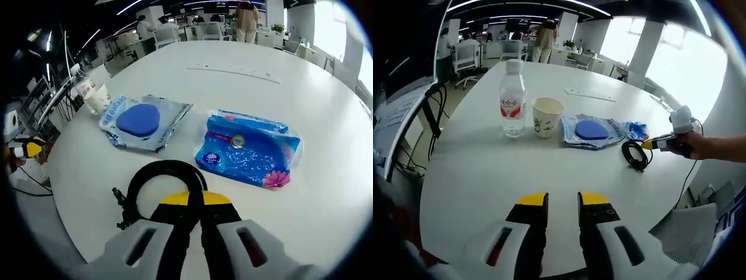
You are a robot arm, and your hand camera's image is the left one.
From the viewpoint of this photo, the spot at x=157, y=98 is 247 mm away.
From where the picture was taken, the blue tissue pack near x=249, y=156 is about 144 mm away.
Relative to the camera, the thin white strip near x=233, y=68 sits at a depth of 326 mm.
